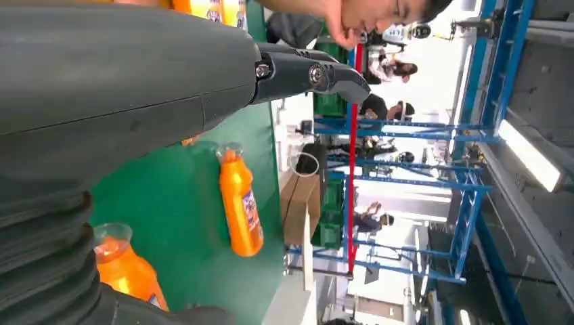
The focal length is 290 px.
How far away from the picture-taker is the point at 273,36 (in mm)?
876

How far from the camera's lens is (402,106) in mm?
3194

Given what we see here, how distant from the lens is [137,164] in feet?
1.519
